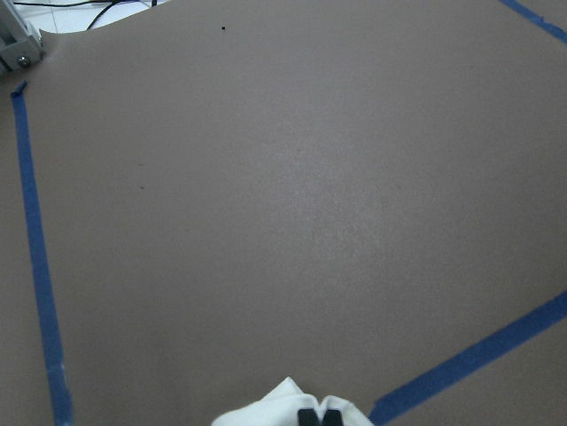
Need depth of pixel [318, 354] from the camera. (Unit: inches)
approximately 8.0 inches
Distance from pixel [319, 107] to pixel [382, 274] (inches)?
approximately 5.4 inches
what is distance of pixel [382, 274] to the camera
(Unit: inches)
approximately 8.7 inches
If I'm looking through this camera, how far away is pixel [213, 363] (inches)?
approximately 8.1 inches
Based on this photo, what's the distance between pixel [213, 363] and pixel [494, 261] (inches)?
approximately 6.2 inches
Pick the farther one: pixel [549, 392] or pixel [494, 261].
pixel [494, 261]
